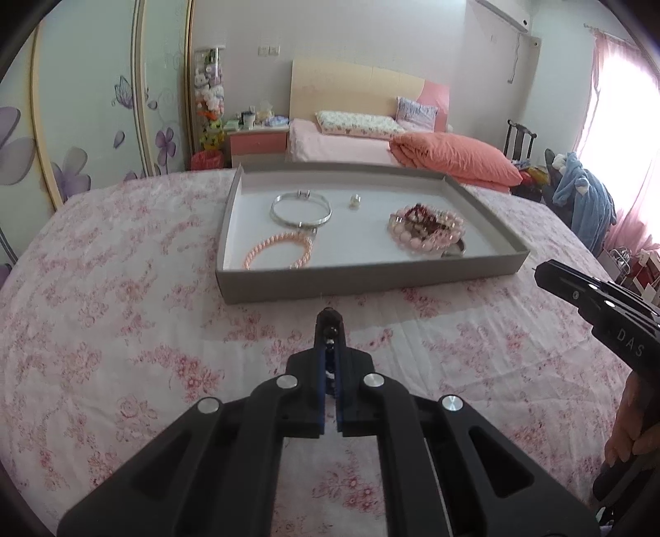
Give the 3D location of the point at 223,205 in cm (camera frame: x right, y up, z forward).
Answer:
(-12.9, 7.8, 28.5)

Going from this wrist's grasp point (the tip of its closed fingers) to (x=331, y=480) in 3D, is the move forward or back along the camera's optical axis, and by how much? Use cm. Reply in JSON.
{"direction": "back", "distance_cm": 2.7}

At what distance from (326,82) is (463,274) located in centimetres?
210.9

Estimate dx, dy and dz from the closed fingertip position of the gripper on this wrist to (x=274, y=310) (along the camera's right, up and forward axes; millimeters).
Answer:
(-41, 5, 55)

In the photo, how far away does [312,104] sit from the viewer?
1771mm

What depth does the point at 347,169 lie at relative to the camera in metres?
0.339

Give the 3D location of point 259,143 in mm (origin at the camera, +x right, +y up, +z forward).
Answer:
(-522, 941, 1687)

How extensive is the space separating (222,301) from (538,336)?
29.7 centimetres

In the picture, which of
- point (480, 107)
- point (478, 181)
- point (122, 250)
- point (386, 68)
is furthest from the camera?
point (480, 107)

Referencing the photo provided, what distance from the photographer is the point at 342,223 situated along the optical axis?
27.6 centimetres

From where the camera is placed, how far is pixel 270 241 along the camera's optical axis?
9.33 inches

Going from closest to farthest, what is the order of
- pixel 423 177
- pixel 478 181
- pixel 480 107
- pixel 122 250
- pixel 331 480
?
pixel 331 480, pixel 122 250, pixel 423 177, pixel 478 181, pixel 480 107

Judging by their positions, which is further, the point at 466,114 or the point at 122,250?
the point at 466,114

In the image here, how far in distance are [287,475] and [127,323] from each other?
164 mm

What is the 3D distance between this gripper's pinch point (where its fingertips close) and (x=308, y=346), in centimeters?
4.3

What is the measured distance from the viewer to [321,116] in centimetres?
166.9

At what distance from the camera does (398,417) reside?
0.060 metres

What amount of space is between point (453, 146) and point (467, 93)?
5.309ft

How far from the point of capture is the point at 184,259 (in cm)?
21.2

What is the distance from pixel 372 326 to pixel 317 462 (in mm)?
105

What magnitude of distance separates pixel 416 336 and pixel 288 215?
18.2 cm

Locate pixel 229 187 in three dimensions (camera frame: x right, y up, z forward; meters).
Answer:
(-0.139, 0.114, 0.321)

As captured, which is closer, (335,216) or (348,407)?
(348,407)

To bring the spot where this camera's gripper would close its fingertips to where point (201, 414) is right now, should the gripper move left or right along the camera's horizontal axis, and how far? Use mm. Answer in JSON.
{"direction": "left", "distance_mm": 38}

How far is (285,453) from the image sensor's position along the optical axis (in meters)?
0.113

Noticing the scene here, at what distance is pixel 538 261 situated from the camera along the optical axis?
28.1 cm

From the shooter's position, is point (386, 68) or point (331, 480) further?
point (386, 68)
